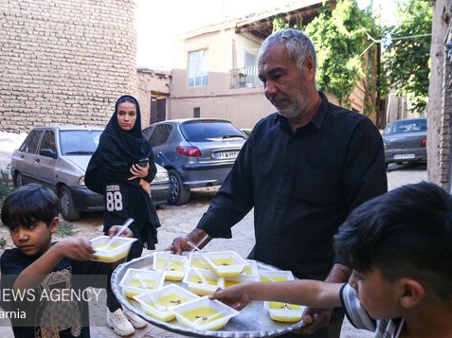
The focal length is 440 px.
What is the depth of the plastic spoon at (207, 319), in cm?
149.9
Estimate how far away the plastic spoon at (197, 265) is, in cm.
219.3
